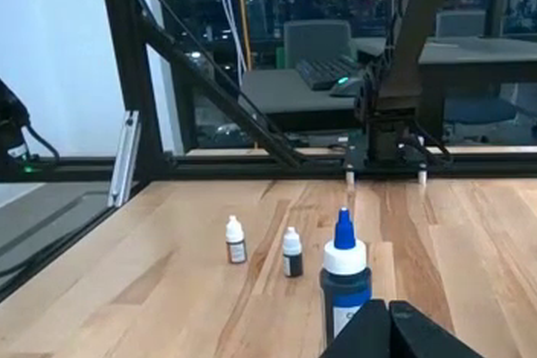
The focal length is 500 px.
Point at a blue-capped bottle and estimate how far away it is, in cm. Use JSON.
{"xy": [344, 278], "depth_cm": 31.4}
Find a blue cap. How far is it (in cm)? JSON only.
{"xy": [344, 241], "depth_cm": 31.3}
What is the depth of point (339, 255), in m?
0.313
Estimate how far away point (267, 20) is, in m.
3.478
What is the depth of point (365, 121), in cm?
71.9
